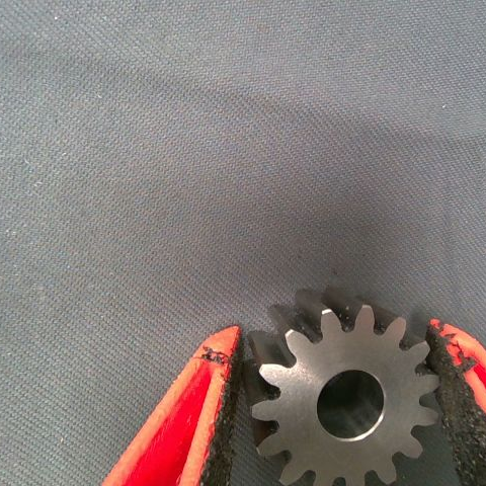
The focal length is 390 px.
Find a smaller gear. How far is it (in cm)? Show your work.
Location: (344, 401)
Endpoints: (246, 387), (435, 387)
Apparent span = 435 - 246 = 189 px
True span: about 4.1 cm
Depth = focal length * true span / apparent span = 390 * 4.1 / 189 = 8.5 cm
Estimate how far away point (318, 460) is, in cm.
7.9
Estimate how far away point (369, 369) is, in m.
0.080
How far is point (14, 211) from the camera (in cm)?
8.6
